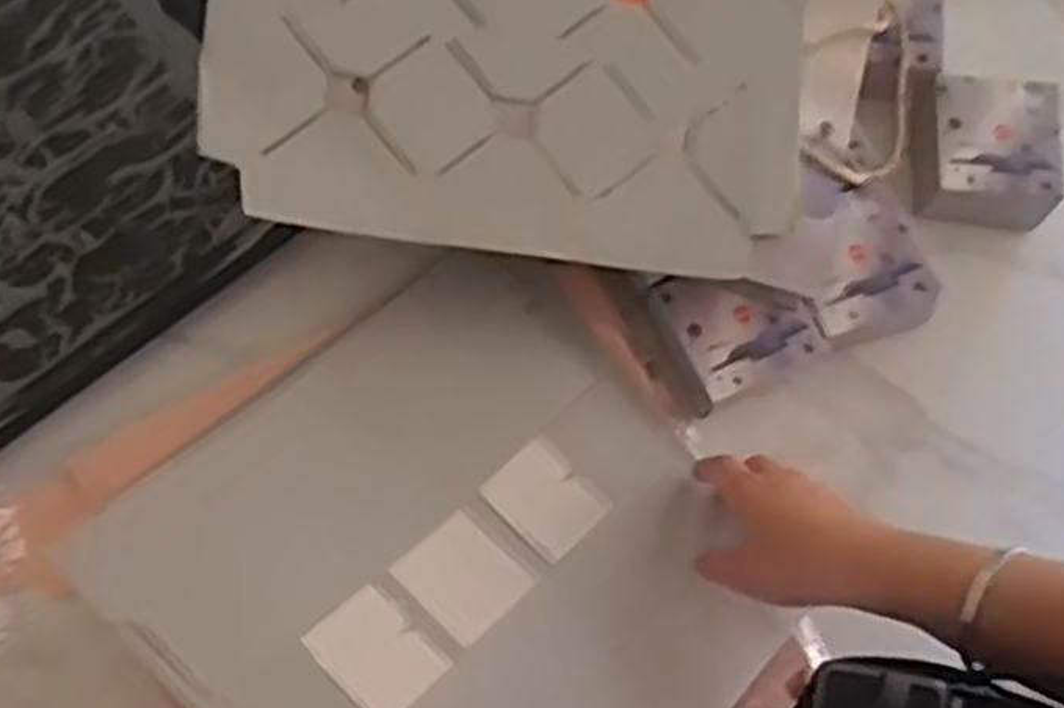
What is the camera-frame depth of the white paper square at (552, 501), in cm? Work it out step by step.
Edges: (507, 462), (583, 539)
True span across the line of sight ≈ 6.7 cm
Apparent span = sqrt((583 - 507)^2 + (539 - 462)^2) = 108 px
Focal length ≈ 1080 px
Depth = focal length * true span / apparent span = 1080 * 6.7 / 108 = 67.0 cm
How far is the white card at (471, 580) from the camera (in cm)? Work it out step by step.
Edges: (425, 538), (504, 617)
True span across the line of sight ≈ 6.5 cm
Apparent span = sqrt((504 - 425)^2 + (617 - 538)^2) = 112 px
Depth = focal length * true span / apparent span = 1080 * 6.5 / 112 = 62.7 cm
